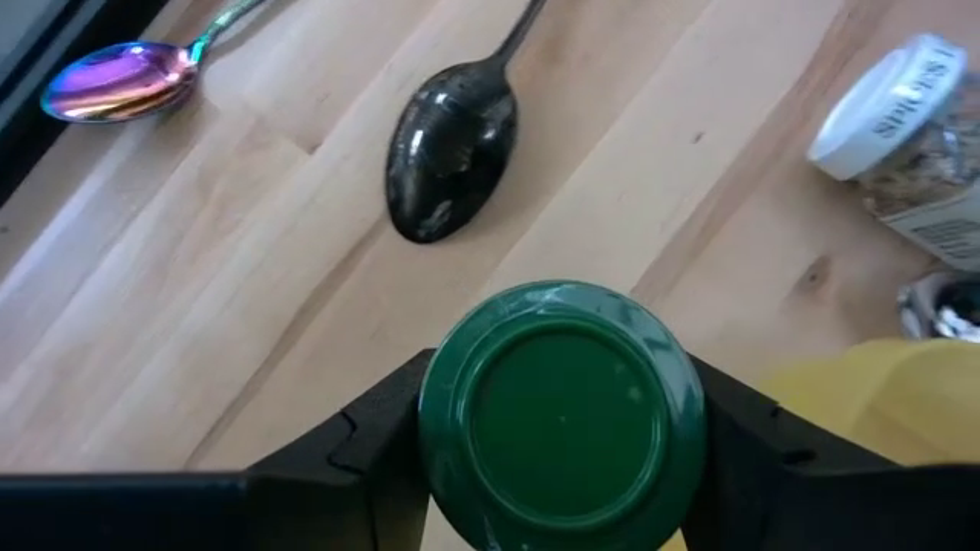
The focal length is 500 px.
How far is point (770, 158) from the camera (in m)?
0.181
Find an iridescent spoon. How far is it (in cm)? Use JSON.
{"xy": [124, 77], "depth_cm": 19.2}
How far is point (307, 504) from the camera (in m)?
0.045
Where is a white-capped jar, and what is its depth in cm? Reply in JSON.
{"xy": [905, 130], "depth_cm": 14.1}
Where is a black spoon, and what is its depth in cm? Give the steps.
Pixel: (446, 150)
Edge pixels: (412, 96), (516, 135)
Size in pixels = sqrt((516 - 412)^2 + (135 - 96)^2) = 111 px
Actual size ≈ 4.1 cm
Depth = focal length * actual size / size in pixels = 500 * 4.1 / 111 = 18.5 cm
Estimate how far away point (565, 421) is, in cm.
7.4
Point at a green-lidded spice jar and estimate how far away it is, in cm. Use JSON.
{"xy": [559, 412], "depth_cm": 7.4}
